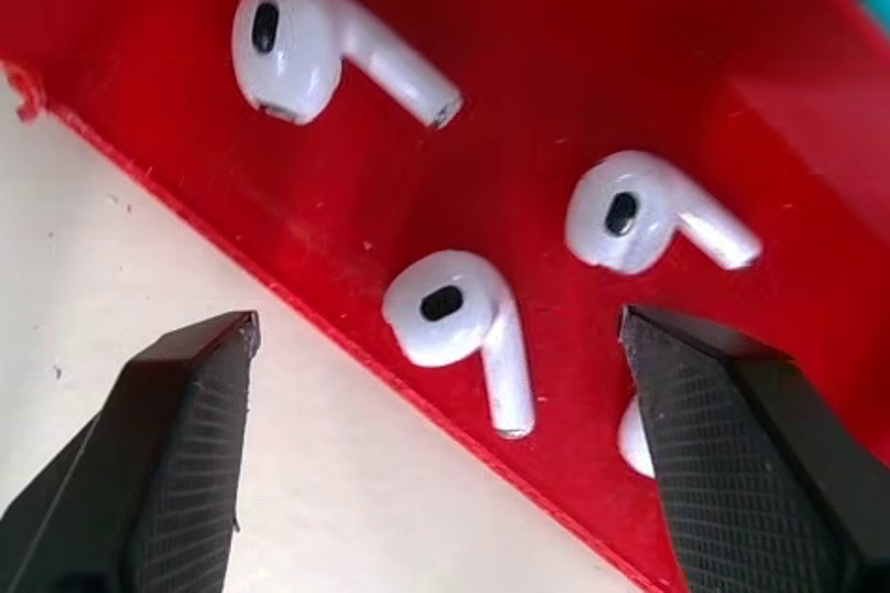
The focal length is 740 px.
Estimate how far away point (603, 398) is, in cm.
13.7
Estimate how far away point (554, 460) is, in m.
0.137
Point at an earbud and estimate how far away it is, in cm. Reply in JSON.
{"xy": [297, 27], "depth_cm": 10.2}
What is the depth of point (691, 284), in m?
0.136
